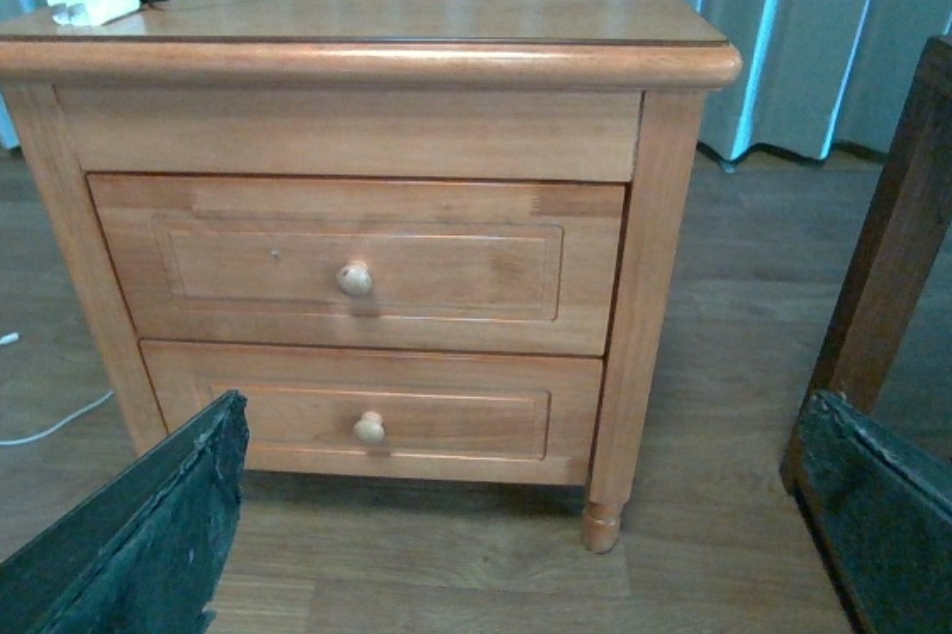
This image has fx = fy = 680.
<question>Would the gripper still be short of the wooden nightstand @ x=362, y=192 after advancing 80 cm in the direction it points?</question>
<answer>No.</answer>
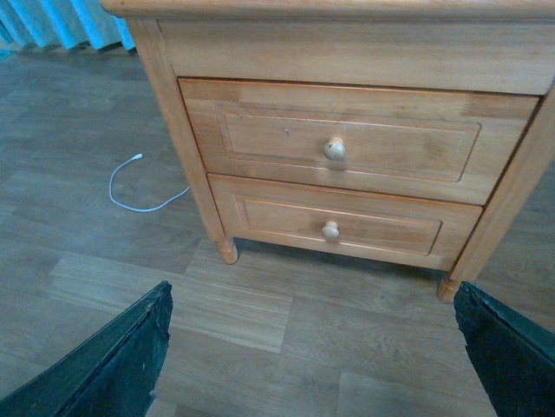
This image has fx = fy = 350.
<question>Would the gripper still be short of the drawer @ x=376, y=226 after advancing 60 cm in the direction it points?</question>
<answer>No.</answer>
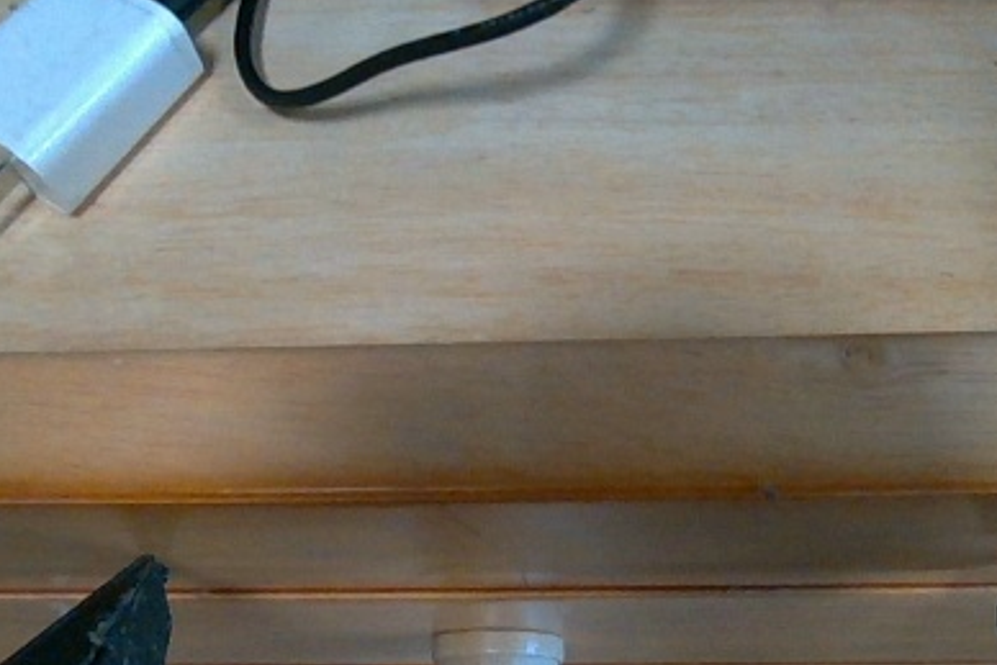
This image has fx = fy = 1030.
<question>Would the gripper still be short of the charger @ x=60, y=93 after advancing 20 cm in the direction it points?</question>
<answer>No.</answer>
